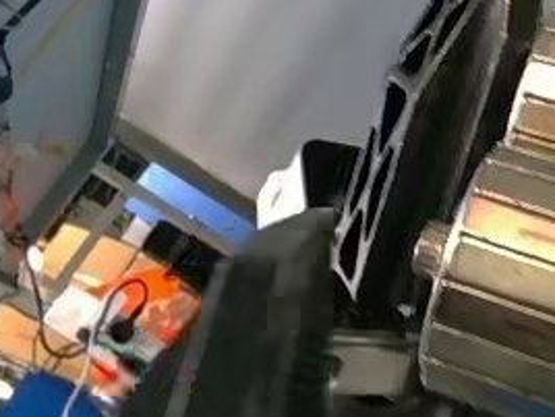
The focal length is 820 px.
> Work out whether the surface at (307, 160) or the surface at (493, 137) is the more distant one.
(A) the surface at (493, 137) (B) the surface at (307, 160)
(B) the surface at (307, 160)
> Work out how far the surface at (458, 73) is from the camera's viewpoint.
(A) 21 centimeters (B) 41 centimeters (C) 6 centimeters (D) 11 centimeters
(D) 11 centimeters
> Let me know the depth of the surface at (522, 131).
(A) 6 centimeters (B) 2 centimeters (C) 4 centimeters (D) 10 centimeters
(D) 10 centimeters
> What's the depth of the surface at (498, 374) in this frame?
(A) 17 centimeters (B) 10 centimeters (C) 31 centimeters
(B) 10 centimeters
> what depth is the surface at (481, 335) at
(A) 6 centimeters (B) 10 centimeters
(B) 10 centimeters
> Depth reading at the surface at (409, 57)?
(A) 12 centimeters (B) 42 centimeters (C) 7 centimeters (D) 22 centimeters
(A) 12 centimeters
